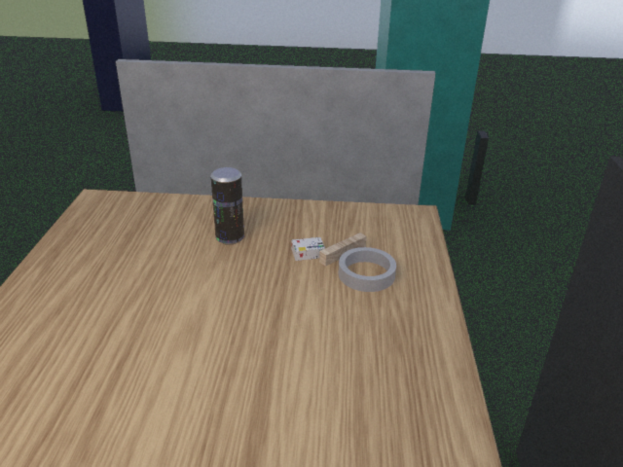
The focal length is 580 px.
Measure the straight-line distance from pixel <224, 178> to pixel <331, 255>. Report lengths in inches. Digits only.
9

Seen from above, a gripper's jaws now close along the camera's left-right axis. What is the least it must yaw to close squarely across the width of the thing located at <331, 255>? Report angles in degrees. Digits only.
49

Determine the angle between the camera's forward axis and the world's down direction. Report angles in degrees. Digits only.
58

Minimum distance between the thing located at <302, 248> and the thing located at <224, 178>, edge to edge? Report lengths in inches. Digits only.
4

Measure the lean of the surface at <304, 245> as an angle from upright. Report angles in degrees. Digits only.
88

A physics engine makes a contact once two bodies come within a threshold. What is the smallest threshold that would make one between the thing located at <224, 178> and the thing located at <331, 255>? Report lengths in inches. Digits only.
6

